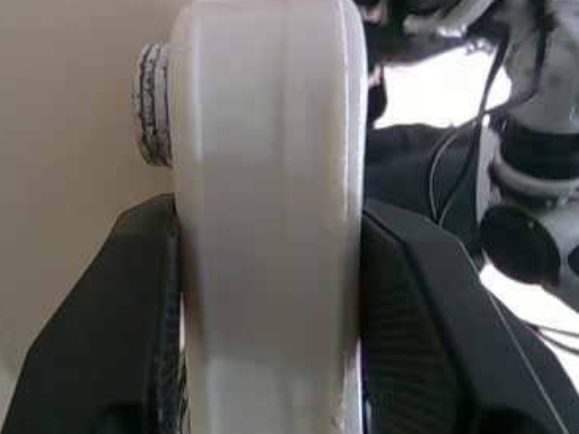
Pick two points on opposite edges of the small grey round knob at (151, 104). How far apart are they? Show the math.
Physical span ≈ 2.0 cm
Endpoints: (149, 44), (154, 165)
Span in pixels = √((154 - 149)² + (165 - 44)²) = 121 px
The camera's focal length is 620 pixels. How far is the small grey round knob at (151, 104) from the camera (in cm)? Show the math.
Depth = focal length × physical span / span in pixels = 620 × 2.0 / 121 = 10.2 cm
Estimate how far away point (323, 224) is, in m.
0.083
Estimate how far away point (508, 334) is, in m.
0.065
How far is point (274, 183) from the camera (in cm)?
8.3
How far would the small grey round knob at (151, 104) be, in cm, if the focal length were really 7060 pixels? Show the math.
Depth = focal length × physical span / span in pixels = 7060 × 2.0 / 121 = 116.7 cm
